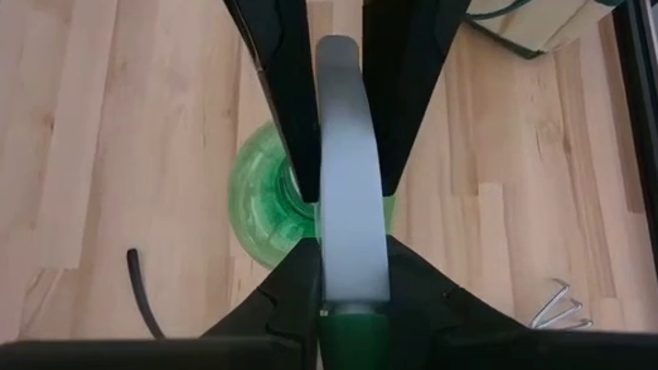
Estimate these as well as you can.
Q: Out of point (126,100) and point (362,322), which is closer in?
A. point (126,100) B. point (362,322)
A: B
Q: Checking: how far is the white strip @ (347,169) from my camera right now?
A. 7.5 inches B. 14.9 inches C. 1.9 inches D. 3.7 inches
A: D
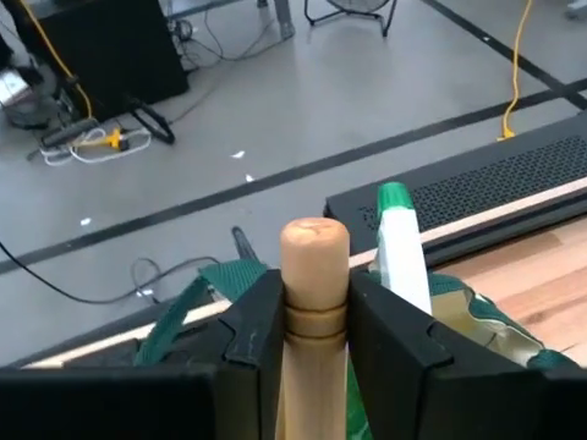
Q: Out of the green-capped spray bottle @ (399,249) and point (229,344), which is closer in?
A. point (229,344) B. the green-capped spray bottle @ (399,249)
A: A
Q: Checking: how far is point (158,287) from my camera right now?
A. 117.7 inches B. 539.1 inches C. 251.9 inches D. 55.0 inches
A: D
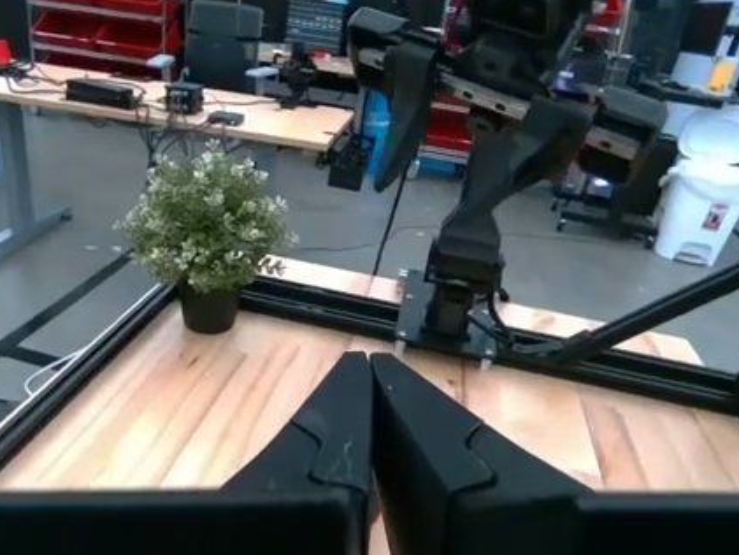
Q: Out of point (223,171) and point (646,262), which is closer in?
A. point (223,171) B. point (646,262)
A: A
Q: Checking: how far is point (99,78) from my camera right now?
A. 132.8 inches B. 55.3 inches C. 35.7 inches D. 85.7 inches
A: D
